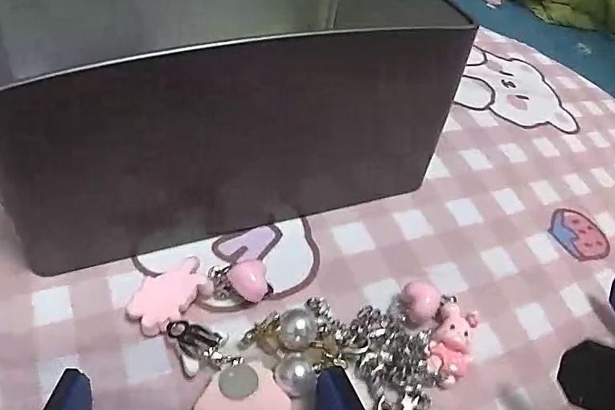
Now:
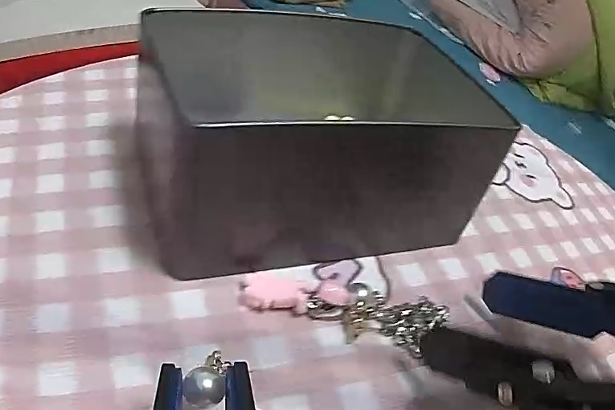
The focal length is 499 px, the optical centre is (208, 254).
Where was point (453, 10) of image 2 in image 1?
out of view
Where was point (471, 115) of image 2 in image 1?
[413, 18]
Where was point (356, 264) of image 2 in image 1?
[273, 232]
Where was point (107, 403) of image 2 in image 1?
out of view
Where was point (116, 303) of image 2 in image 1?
out of view
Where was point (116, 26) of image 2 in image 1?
out of view
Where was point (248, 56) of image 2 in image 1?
out of view
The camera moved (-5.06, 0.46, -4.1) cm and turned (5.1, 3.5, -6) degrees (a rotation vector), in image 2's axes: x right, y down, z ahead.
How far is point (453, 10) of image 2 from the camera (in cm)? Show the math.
Match in image 1: out of view, so can't triangulate
Estimated depth ≈ 122.2 cm
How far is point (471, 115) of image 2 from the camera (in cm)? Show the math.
Match in image 1: (413, 18)
Lens distortion: too large to triangulate
Estimated depth ≈ 19.9 cm
